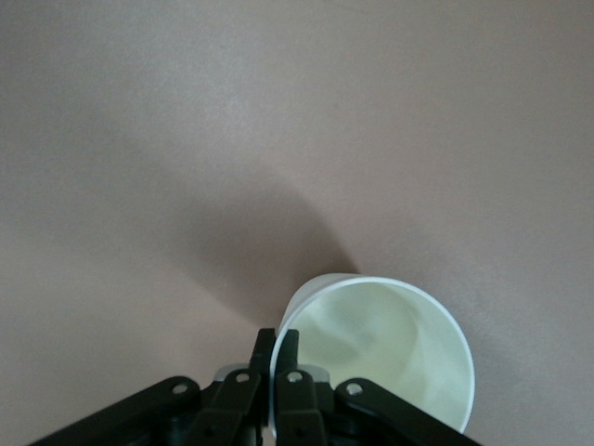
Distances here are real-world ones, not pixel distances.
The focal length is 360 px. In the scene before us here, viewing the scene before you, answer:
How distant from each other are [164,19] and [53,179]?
0.105m

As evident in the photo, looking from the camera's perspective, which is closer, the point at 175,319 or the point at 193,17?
the point at 193,17

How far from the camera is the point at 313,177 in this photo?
199 mm

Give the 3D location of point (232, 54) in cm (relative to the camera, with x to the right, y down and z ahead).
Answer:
(-3.6, -9.1, 18.9)

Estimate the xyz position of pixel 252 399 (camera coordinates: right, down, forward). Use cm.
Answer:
(-1.4, 5.3, 10.9)

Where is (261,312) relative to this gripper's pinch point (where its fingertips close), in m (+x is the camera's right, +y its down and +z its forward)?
(-0.012, -0.012, 0.045)

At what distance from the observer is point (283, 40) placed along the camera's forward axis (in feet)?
0.618

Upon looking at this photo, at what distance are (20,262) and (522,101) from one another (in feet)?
0.966

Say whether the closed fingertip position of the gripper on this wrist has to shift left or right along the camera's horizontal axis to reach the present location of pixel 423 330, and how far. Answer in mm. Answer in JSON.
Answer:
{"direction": "right", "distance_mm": 71}

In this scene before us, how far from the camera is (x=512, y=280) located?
21.2 cm

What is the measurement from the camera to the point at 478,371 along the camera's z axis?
22.0 centimetres

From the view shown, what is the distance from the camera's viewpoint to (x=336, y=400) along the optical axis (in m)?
0.111

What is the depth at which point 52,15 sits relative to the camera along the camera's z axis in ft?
0.601

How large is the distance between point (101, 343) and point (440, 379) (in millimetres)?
186

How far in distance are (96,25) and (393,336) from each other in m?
0.227

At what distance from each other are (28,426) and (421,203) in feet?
0.878

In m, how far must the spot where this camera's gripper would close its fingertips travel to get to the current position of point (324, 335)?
0.047

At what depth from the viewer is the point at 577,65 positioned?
0.195 m

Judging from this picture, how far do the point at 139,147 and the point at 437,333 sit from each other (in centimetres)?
17.8

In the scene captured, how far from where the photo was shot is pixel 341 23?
188 millimetres

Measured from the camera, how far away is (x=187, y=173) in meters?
0.197

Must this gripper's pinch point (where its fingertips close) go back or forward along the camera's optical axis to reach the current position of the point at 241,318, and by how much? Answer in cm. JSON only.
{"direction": "forward", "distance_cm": 4.5}

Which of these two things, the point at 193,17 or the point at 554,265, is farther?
the point at 554,265

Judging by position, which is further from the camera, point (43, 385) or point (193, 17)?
point (43, 385)

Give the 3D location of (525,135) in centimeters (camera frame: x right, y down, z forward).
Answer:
(12.6, -5.1, 20.0)
